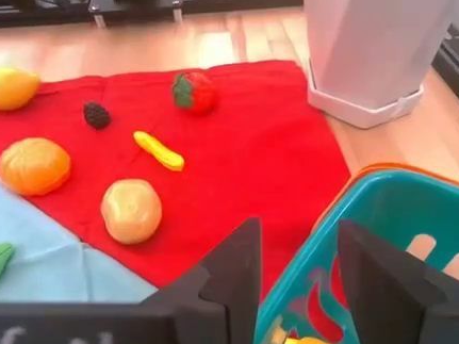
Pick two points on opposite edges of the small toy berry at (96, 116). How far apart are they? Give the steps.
Actual size ≈ 2.8 cm
Opposite edges: (85, 105), (106, 126)
Size in pixels = √((106 - 85)² + (126 - 105)²) = 30 px
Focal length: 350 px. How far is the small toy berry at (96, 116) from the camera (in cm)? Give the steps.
Distance from the camera = focal length × actual size / size in pixels = 350 × 2.8 / 30 = 32.7 cm
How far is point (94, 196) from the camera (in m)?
0.295
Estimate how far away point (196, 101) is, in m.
0.344
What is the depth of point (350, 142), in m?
0.344
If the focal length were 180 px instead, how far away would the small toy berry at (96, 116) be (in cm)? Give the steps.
Distance from the camera = focal length × actual size / size in pixels = 180 × 2.8 / 30 = 16.8 cm
